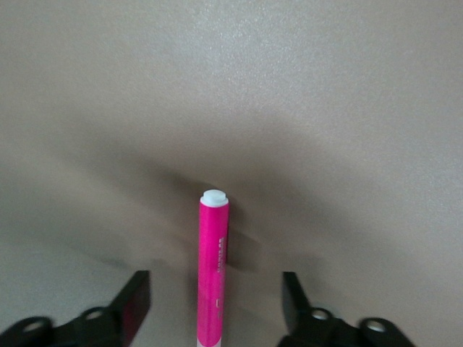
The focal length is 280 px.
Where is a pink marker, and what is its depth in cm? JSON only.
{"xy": [213, 275], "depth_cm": 15.3}
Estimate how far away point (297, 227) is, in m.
0.16
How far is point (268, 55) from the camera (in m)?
0.14
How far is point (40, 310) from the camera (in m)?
0.18
